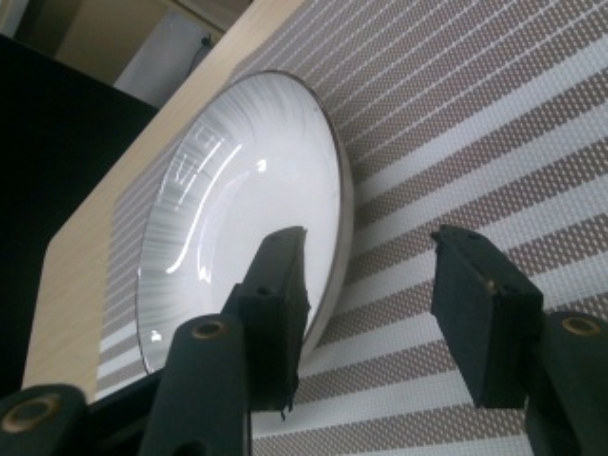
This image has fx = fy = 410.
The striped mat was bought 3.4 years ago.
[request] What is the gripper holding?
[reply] Nothing, its jaws are open
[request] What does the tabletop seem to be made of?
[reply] Light wood or wood laminate
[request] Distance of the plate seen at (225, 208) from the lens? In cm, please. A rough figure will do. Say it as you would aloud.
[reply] Twenty-seven centimetres
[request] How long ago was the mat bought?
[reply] The mat was bought 3.4 years ago.
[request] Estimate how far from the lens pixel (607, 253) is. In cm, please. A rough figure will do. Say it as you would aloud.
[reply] Twelve centimetres
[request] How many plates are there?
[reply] Just one
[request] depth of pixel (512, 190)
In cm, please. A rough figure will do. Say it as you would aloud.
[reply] Fourteen centimetres
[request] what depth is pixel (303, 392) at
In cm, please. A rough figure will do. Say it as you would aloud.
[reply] Nineteen centimetres
